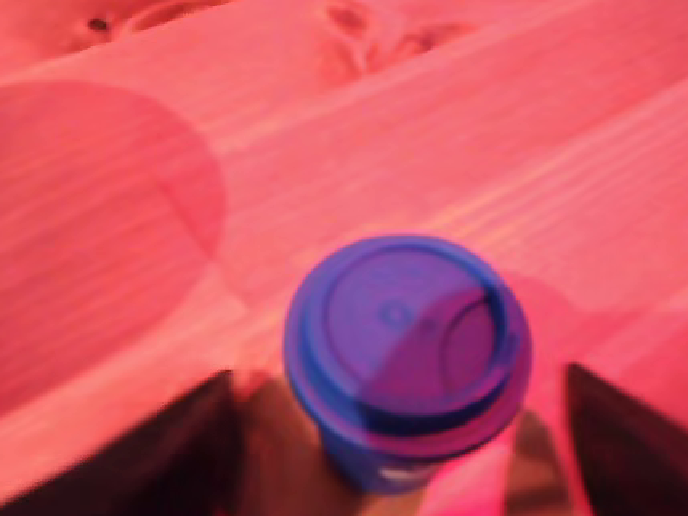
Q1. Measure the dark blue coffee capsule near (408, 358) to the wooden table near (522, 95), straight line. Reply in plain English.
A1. The direct distance between the dark blue coffee capsule near (408, 358) and the wooden table near (522, 95) works out to 0.116 metres.

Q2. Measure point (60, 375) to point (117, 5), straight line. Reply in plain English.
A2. The direct distance between point (60, 375) and point (117, 5) works out to 0.114 metres.

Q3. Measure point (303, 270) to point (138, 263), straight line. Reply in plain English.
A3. The direct distance between point (303, 270) and point (138, 263) works out to 0.035 metres.

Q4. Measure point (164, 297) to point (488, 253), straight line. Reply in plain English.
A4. The direct distance between point (164, 297) and point (488, 253) works out to 0.071 metres.

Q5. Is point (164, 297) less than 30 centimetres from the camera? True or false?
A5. True.

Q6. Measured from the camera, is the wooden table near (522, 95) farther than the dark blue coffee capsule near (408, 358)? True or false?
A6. True.

